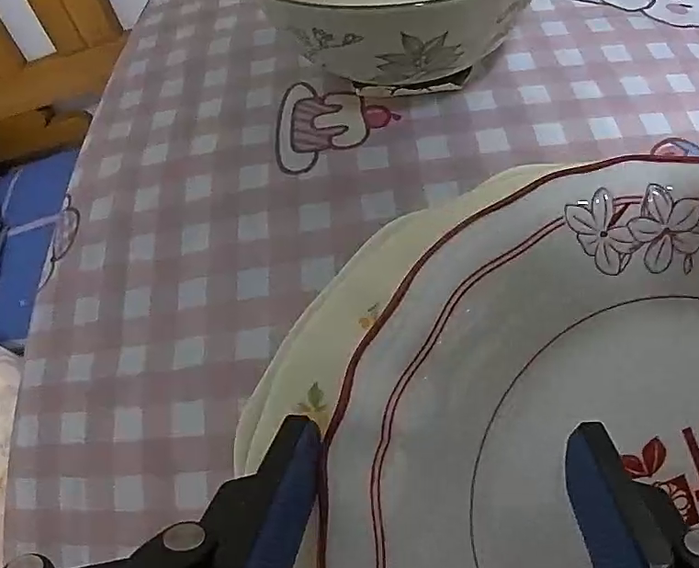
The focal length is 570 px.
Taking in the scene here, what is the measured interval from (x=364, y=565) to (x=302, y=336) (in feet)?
0.199

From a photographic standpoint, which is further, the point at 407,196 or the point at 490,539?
the point at 407,196

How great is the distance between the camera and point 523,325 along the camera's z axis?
0.401 feet

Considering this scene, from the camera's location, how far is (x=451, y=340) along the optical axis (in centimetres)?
11.7

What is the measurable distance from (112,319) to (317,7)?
13.4cm

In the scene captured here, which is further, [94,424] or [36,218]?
[36,218]

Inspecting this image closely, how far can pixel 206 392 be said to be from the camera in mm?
184

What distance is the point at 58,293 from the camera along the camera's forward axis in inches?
8.47

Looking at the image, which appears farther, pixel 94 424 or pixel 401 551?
pixel 94 424

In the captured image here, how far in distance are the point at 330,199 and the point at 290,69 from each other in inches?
3.32

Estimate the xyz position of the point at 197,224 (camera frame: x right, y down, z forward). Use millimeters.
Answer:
(-60, -23, 218)

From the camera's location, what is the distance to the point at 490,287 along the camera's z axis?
0.119 m

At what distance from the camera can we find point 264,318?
0.194 metres

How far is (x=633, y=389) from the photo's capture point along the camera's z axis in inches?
4.85

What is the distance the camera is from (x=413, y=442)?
0.112 metres

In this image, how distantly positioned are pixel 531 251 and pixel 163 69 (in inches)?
9.18

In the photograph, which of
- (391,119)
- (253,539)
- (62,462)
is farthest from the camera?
(391,119)

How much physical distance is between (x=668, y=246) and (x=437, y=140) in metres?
0.115

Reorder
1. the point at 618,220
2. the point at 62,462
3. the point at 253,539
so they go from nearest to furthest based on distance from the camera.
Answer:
the point at 253,539 < the point at 618,220 < the point at 62,462

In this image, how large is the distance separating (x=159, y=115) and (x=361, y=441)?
0.208m

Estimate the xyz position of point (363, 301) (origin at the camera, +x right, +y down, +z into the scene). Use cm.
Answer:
(0.3, 0.4, 14.2)

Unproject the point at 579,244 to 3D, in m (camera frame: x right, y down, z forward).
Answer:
(0.053, -0.009, 0.123)

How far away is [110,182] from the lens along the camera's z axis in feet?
0.784
